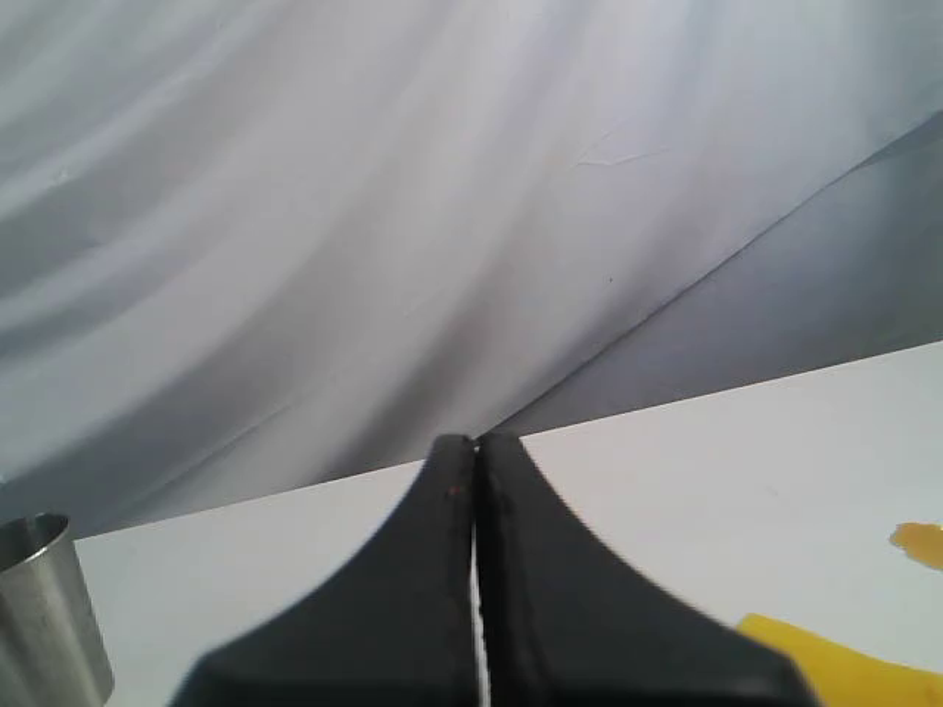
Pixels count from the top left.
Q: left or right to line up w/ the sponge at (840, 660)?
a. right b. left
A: a.
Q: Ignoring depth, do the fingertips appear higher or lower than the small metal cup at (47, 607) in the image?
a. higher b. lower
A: a.
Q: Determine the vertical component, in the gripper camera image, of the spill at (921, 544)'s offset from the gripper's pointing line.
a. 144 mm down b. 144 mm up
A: a.
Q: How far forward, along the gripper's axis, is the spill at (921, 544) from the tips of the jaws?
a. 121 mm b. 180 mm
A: b.
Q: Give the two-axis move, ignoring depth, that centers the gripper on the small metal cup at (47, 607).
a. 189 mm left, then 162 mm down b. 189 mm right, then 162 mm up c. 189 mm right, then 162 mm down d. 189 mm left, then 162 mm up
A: a.
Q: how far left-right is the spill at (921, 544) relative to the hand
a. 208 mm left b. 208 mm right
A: b.
